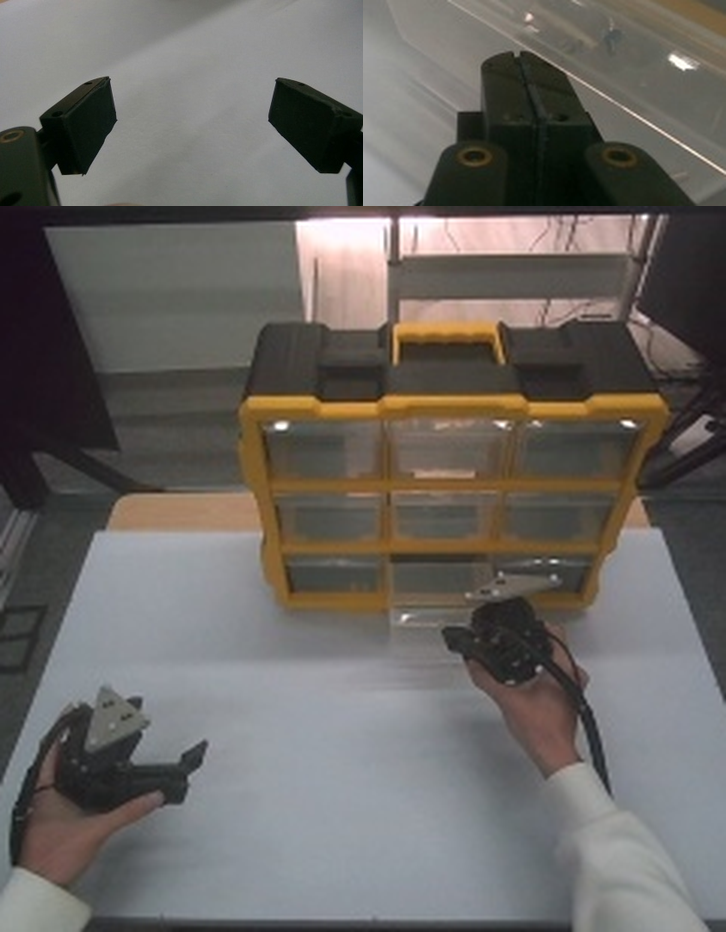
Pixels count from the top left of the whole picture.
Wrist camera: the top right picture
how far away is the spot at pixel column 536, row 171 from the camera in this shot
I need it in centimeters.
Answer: 8.3 cm
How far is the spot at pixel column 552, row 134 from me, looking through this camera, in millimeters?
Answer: 82 mm
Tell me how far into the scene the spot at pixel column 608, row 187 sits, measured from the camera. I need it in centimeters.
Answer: 6.9 cm
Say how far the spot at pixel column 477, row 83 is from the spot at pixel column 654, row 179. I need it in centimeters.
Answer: 11.5 cm
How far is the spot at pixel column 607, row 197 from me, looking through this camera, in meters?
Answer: 0.068 m
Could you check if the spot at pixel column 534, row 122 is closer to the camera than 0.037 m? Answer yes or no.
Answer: no
